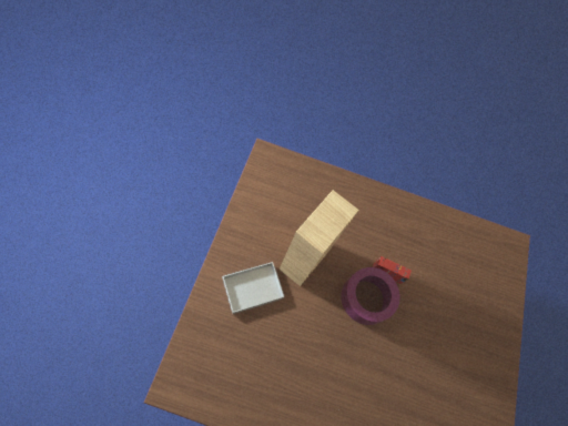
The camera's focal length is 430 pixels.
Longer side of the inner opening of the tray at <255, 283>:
0.105 m
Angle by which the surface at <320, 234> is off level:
0°
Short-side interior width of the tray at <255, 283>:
0.074 m
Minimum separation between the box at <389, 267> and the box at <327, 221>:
0.102 m
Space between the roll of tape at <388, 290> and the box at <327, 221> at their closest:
0.070 m
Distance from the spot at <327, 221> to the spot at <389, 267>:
0.254 m
